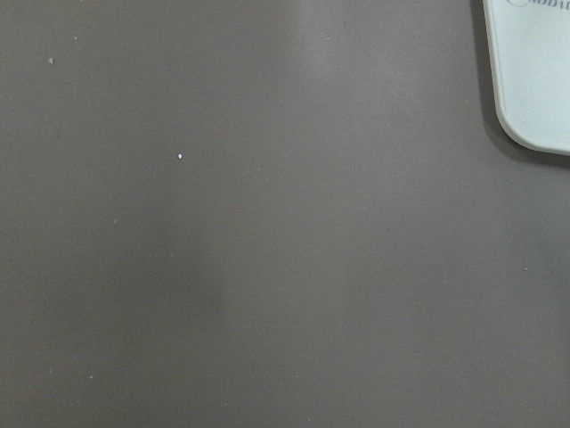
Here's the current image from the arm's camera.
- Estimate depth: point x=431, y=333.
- 282 mm
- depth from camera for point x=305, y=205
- 293 mm
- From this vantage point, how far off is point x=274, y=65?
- 323 mm
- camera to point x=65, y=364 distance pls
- 239 mm
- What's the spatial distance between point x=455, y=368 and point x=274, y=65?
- 256 mm
